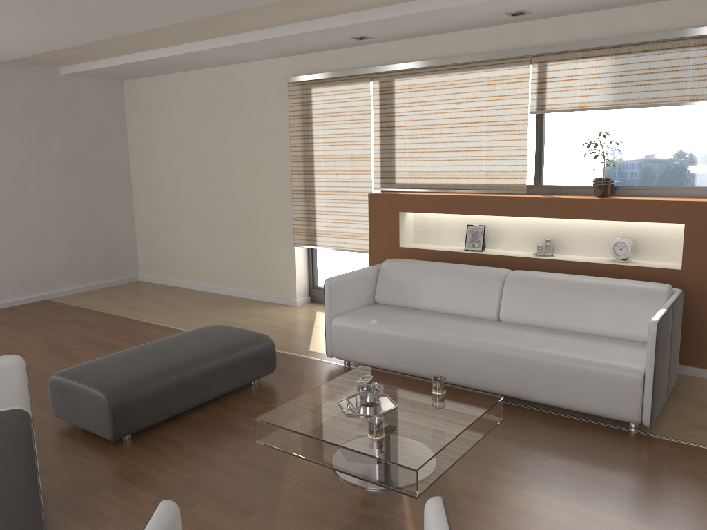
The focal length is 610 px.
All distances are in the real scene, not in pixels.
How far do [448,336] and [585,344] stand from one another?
833 millimetres

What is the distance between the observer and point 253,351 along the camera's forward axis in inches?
160

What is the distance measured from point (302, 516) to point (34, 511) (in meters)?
1.06

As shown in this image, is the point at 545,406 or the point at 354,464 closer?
the point at 354,464

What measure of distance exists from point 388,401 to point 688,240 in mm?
2449

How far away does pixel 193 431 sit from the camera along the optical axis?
3524 mm

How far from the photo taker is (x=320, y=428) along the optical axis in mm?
2847

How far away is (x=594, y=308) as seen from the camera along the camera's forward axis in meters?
3.95

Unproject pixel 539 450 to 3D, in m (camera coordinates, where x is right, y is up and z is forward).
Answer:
(0.97, -0.97, 3.21)

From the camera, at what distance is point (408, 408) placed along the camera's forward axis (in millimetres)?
3051

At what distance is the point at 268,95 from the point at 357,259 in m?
1.90

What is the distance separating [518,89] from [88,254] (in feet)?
17.5

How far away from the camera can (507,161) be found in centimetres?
484

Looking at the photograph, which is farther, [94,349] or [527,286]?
[94,349]

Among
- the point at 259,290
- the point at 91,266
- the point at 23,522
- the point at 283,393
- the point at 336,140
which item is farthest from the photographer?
the point at 91,266

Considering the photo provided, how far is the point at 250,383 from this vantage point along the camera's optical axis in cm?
423

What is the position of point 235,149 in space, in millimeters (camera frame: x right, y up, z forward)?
(-1278, 1248, 6607)

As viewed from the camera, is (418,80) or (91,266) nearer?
(418,80)

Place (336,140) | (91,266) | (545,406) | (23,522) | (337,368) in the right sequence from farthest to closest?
(91,266)
(336,140)
(337,368)
(545,406)
(23,522)

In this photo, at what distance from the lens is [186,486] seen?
9.64ft

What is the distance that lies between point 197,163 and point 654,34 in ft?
15.7

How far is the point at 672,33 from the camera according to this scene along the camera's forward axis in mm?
4034

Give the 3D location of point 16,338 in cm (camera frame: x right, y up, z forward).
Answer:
(-301, -66, 547)
